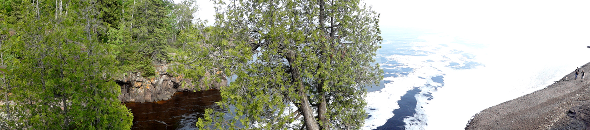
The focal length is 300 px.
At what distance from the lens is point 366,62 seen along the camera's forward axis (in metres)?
8.05

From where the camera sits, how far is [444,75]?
1751 inches

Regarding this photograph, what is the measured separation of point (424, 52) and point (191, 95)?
55410mm

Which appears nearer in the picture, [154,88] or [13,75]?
[13,75]

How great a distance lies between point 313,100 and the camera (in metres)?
7.94

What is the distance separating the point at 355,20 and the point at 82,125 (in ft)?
29.3

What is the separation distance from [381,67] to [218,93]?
90.2 ft

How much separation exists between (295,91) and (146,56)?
84.3ft

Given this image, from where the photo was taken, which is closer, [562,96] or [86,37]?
[86,37]

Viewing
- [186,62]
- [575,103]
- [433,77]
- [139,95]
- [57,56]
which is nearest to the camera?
[186,62]

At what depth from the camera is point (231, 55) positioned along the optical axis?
609cm

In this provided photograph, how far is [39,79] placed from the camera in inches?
358

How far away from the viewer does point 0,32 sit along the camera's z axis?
28.7 feet

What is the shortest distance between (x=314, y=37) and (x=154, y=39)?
25355 millimetres

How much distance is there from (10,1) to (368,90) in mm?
36475

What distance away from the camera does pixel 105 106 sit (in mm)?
9586

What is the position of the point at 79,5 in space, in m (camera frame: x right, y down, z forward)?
(-6.97, -1.93, 9.72)

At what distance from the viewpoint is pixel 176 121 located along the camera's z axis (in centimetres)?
2231

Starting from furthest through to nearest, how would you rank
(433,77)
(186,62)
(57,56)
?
(433,77), (57,56), (186,62)

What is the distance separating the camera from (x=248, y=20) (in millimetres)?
6793

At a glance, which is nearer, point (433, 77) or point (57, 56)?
point (57, 56)

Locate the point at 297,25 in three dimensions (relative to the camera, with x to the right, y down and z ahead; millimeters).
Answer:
(48, -930, 7051)

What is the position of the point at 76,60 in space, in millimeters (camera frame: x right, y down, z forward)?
(-6898, -151, 9523)
